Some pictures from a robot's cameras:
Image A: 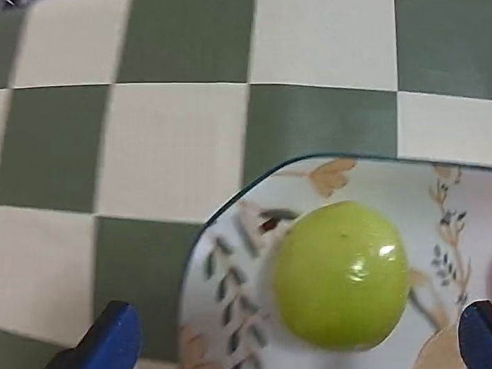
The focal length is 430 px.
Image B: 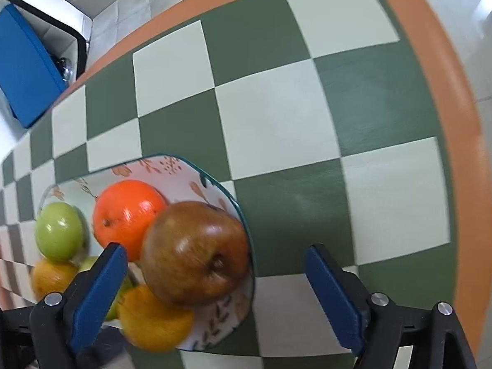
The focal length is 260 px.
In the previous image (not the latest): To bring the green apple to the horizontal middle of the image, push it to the left.
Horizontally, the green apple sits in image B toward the left.
